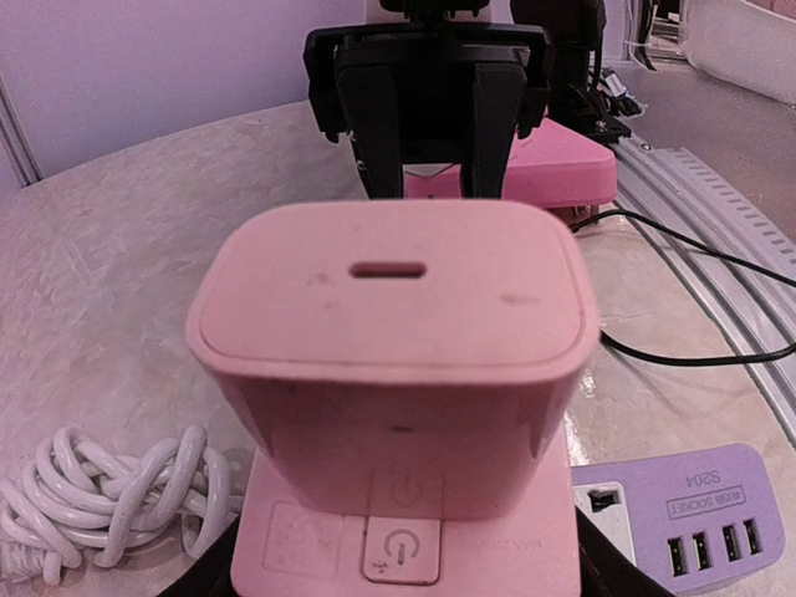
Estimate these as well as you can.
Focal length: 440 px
Q: Ranking the objects by how close they appear to the image's bottom edge, closest first, does the pink charger at (399,347) rank above the purple power strip at (703,513)?
A: no
Q: Which side of the purple power strip at (703,513) would you tap to send it toward the middle of the picture, right or left?
A: right
Q: If a pointer landed on the pink charger at (399,347) when it was meant for the purple power strip at (703,513), which direction would correct it, right or left?
A: right
